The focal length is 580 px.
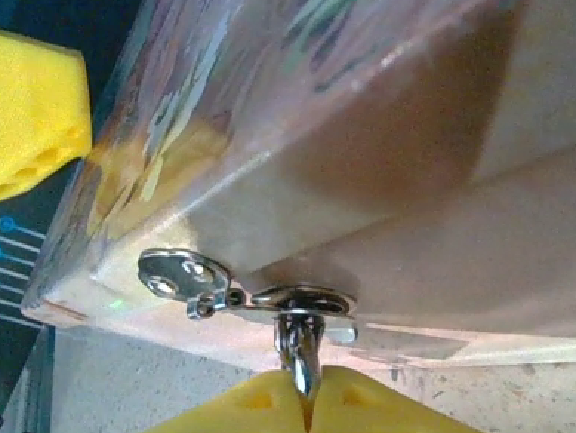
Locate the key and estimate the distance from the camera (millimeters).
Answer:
(299, 346), 89 millimeters

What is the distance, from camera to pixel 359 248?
74 mm

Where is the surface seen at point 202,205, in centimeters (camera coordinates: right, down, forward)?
(-1.0, -0.1, 6.9)

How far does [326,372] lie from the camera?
0.089 m

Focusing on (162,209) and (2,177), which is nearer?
(162,209)

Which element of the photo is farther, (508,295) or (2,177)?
(2,177)

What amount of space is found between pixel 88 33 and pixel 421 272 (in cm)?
66.6

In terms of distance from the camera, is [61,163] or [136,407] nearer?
[61,163]

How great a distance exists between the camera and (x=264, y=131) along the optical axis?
5.6cm

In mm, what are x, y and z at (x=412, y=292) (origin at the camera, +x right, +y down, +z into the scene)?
(19, 11, 87)

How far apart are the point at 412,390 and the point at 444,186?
0.102 m

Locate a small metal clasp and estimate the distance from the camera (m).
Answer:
(246, 295), 0.094 m

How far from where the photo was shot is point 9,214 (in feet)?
2.233

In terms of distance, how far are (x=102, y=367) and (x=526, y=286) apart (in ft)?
1.266

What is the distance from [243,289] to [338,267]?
0.020 metres

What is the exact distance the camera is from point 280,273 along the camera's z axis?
86mm

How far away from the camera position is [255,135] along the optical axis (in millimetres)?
58

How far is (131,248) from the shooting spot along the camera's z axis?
8.9 cm

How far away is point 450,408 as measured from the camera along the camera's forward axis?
0.440ft
